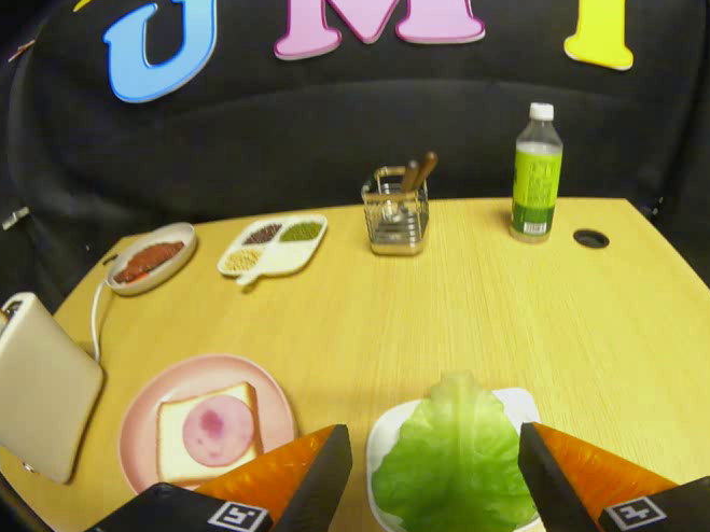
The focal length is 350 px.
what is distance of the green-labelled bottle at pixel (537, 175) to the camera
Use centimetres. Just the number.
38.3

Work out whether the small white tray at pixel (384, 438) or the tabletop at pixel (496, 318) is the more distant one.
tabletop

Camera-wise, the divided dish at pixel (274, 246) or the utensil holder at pixel (397, 210), which is closer?
utensil holder

What distance is pixel (403, 200) from the camera at? Use centimetres. Just the number.
43.5

Which is closer: pixel (484, 39), pixel (557, 285)?
pixel (557, 285)

Compute the depth of pixel (660, 152) in camera coordinates. Use centimetres. Just the number.
54.3

Which sits further from the lens, pixel (227, 507) or pixel (650, 110)?
pixel (650, 110)

